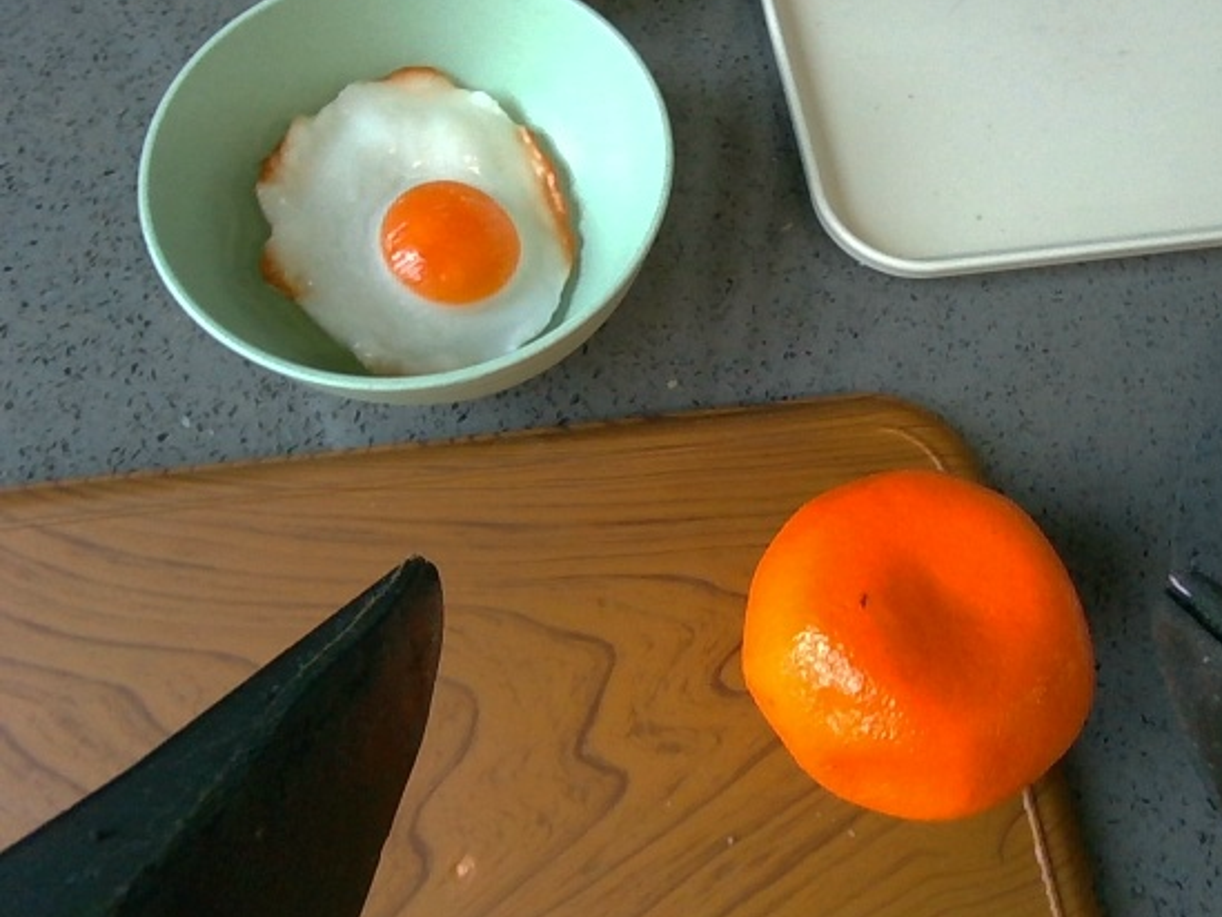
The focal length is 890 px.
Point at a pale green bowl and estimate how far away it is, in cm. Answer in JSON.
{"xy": [599, 103], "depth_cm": 25.5}
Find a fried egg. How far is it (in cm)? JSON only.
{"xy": [426, 225], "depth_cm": 24.2}
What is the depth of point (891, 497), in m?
0.191
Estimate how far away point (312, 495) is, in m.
0.231
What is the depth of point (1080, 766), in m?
0.233
